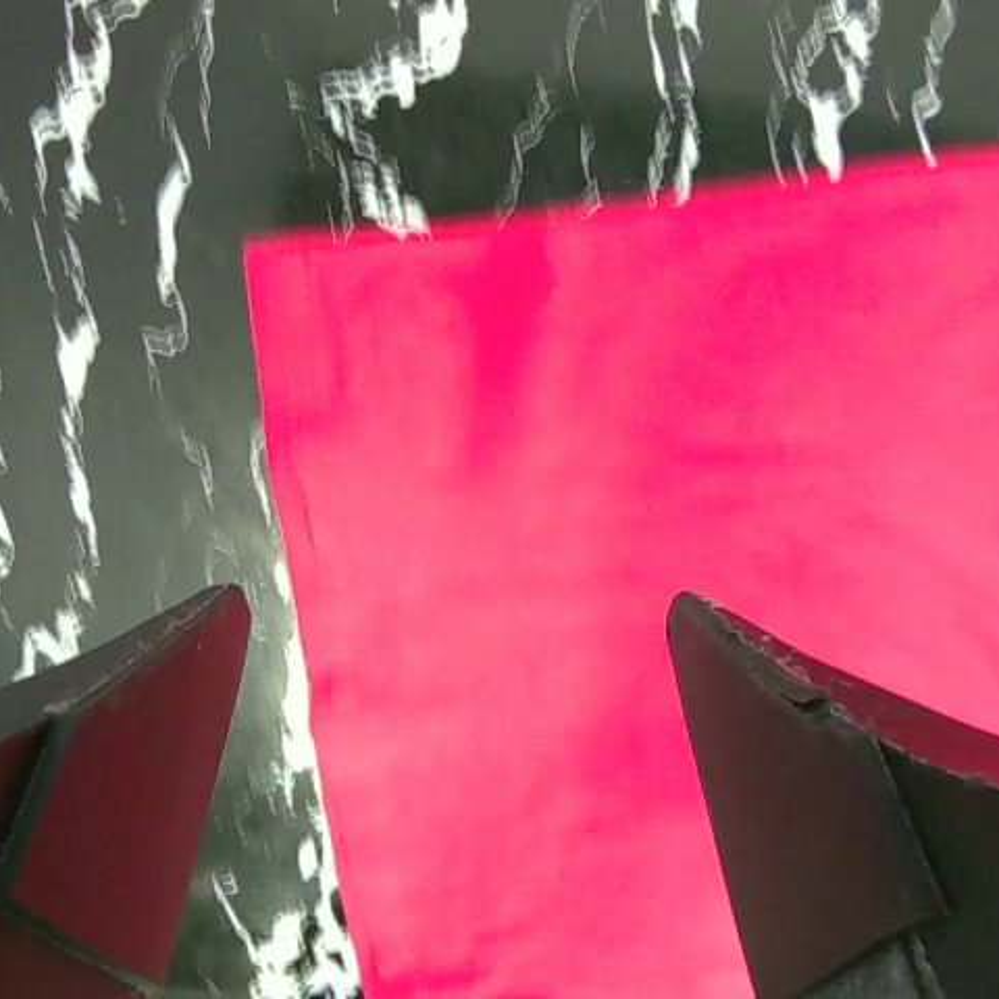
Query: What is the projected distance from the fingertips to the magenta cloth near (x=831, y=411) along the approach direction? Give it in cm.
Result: 15.7 cm ahead.
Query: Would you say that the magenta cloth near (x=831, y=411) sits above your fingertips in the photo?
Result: Yes.
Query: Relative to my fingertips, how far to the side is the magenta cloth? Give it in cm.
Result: 14.6 cm to the right or so.
